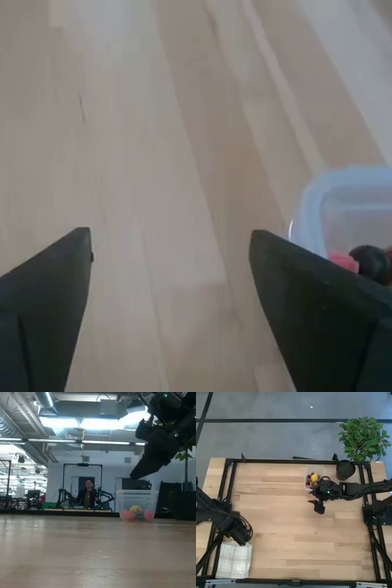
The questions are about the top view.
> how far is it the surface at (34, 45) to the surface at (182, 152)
approximately 15.4 centimeters
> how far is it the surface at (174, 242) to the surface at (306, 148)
approximately 12.2 centimeters
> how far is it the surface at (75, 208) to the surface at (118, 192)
approximately 2.9 centimeters
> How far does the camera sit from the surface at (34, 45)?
approximately 27.0 centimeters
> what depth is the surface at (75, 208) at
approximately 21.7 centimeters
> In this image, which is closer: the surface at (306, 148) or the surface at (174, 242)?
the surface at (174, 242)
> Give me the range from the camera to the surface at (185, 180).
approximately 24.1 centimeters
